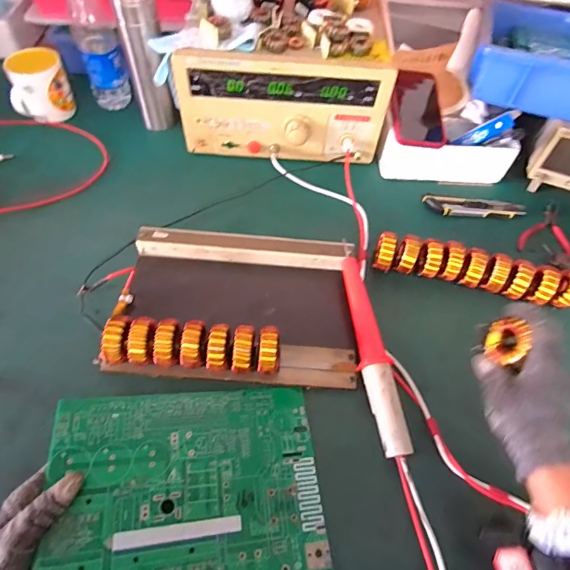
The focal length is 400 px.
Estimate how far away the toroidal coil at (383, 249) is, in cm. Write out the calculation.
Edges: (392, 232), (379, 270)
Real size ≈ 5.6 cm
Size in pixels = sqrt((392 - 379)^2 + (270 - 232)^2) = 40 px
Distance from the camera = focal length * real size / size in pixels = 400 * 5.6 / 40 = 56.0 cm
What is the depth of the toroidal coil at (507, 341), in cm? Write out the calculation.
Edges: (507, 316), (507, 366)
Real size ≈ 5.1 cm
Size in pixels = 366 - 316 = 50 px
Distance from the camera = focal length * real size / size in pixels = 400 * 5.1 / 50 = 40.8 cm
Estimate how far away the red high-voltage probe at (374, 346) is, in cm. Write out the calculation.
Edges: (343, 260), (404, 457)
Real size ≈ 25.0 cm
Size in pixels = sqrt((404 - 343)^2 + (457 - 260)^2) = 206 px
Distance from the camera = focal length * real size / size in pixels = 400 * 25.0 / 206 = 48.5 cm
